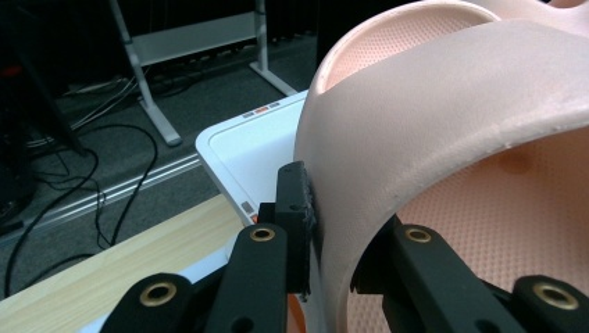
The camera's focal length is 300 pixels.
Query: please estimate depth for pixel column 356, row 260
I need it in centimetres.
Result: 7.0 cm
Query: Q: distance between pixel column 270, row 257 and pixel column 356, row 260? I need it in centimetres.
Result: 2.1 cm
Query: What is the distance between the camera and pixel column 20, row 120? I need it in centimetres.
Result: 135.9 cm
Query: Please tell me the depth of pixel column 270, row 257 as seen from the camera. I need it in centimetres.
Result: 6.2 cm
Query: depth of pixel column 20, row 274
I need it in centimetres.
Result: 102.8 cm
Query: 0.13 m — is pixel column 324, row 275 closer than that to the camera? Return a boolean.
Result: True
